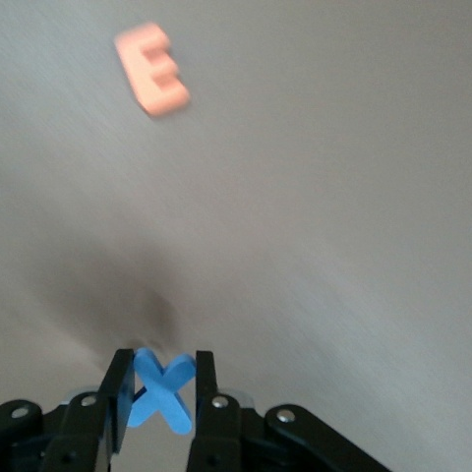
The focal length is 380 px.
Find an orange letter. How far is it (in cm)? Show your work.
Location: (150, 69)
Endpoints: (129, 78), (173, 61)
Span in the image = √((173 − 129)² + (78 − 61)²) = 47 px
Physical span ≈ 2.0 cm
Distance = focal length × physical span ÷ span in the image = 380 × 2.0 ÷ 47 = 16.2 cm
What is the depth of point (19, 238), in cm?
17.2
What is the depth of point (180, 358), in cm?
15.8
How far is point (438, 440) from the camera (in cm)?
19.8
